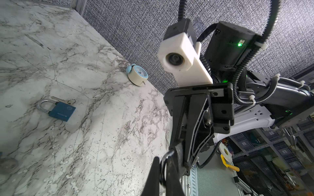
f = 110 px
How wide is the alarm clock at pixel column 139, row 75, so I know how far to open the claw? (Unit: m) about 0.097 m
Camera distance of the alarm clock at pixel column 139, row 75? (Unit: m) about 0.484 m
